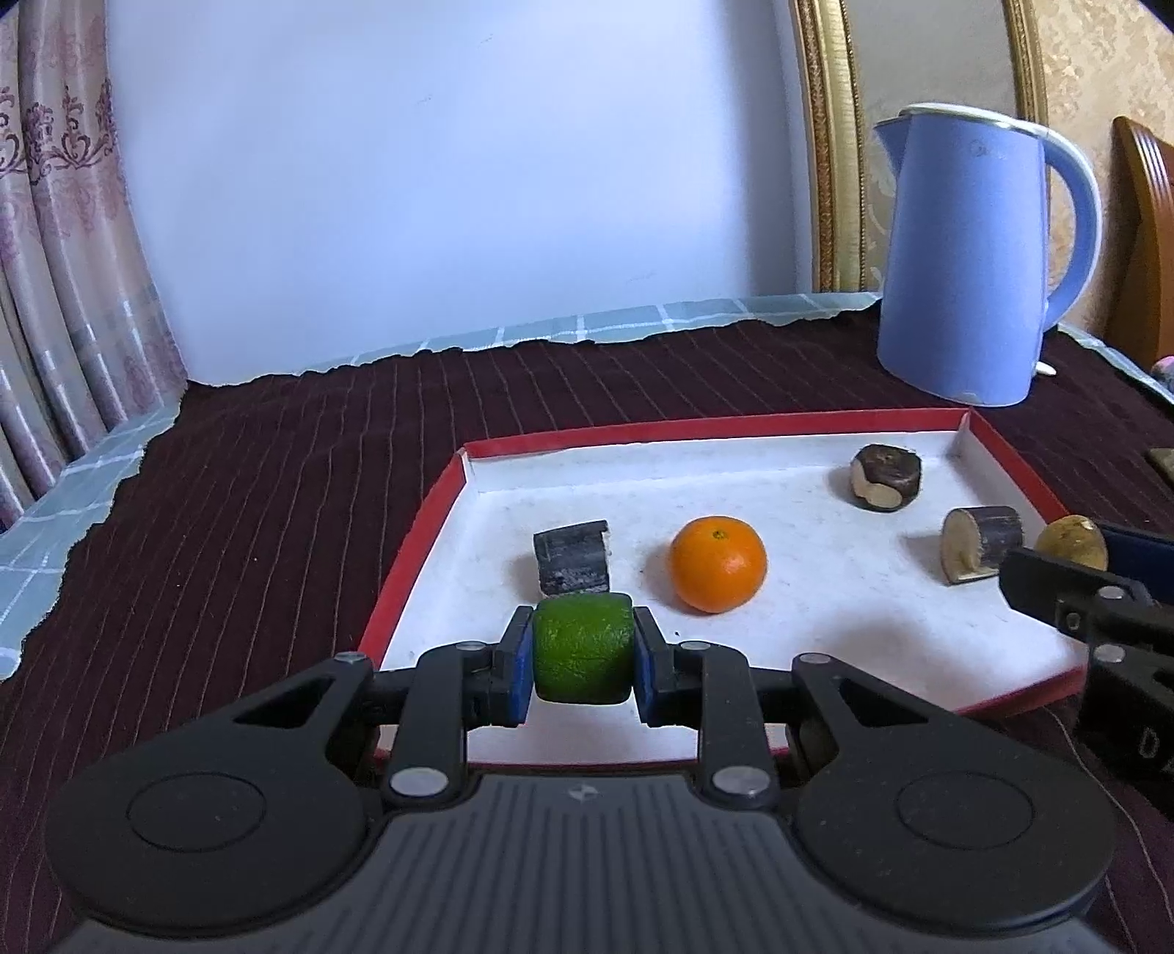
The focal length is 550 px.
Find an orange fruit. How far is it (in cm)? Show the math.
Location: (715, 555)
Opposite edges: (670, 578), (764, 547)
Apparent size = √((764 − 670)² + (578 − 547)²) = 99 px
Real size ≈ 4.1 cm
Distance from the camera = focal length × real size ÷ apparent size = 550 × 4.1 ÷ 99 = 22.8 cm
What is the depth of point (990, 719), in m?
0.15
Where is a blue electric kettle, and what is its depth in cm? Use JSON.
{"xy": [968, 310], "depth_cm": 32.0}
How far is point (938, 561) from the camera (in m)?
0.23
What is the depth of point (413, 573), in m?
0.24
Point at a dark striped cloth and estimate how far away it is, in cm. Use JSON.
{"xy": [234, 564], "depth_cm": 30.1}
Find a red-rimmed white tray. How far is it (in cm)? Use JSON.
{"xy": [858, 588], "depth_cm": 22.6}
